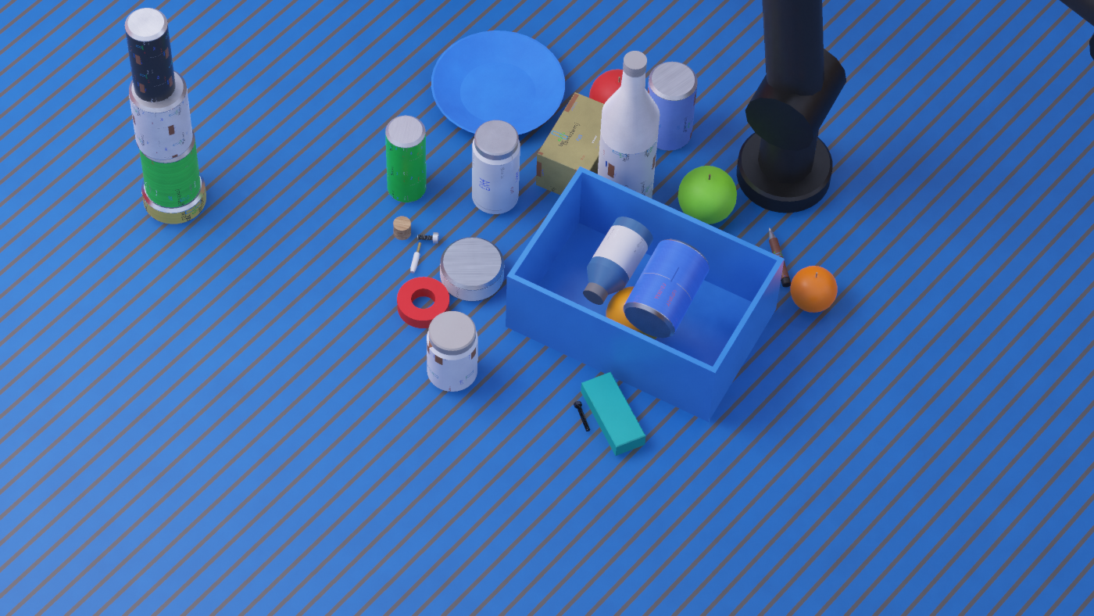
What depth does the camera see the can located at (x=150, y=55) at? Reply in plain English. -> Relative to the camera, the can located at (x=150, y=55) sits at a depth of 3.72m.
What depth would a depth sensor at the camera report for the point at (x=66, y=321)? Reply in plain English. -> The depth of the point at (x=66, y=321) is 3.92m.
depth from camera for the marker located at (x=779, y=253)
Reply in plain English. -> Along the camera's viewing axis, the marker located at (x=779, y=253) is 4.00m out.
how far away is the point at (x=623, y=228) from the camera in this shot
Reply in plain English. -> The point at (x=623, y=228) appears at a camera distance of 3.89m.
